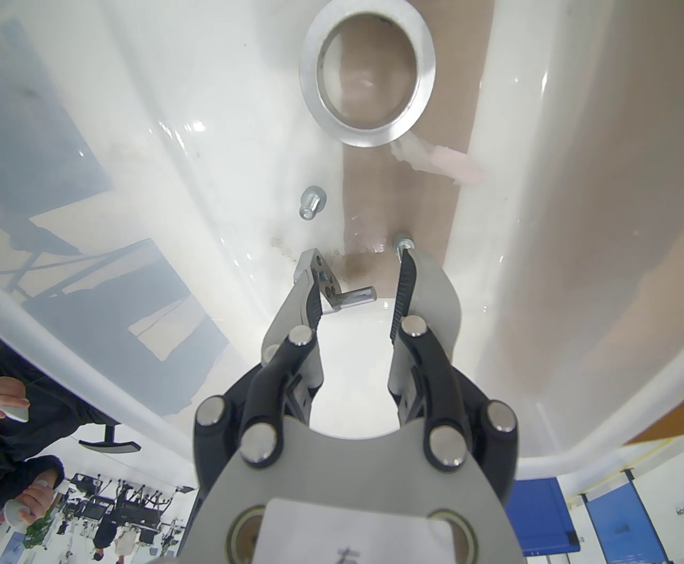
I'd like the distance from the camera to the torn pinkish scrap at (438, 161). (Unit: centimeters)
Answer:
12.4 cm
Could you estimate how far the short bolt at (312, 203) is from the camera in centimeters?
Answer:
13.0 cm
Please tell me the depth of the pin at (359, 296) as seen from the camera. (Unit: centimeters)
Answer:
16.1 cm
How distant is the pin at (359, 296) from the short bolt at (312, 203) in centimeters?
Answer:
6.4 cm
